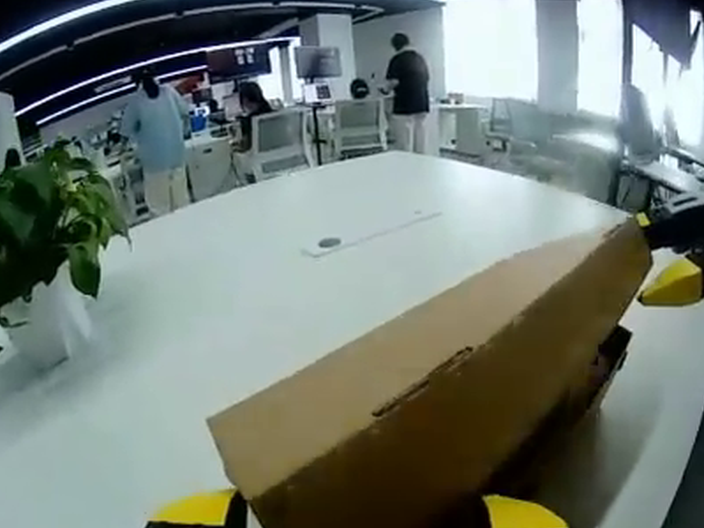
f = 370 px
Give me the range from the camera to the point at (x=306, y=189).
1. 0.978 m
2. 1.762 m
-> 1
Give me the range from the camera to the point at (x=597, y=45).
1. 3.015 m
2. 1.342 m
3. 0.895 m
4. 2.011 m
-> 1
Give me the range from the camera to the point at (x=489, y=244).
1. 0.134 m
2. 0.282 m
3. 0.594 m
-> 3
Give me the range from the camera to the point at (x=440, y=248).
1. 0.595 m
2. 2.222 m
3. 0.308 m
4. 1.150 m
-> 1
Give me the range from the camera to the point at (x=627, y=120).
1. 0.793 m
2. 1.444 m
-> 1
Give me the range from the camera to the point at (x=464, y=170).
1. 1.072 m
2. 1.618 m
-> 1
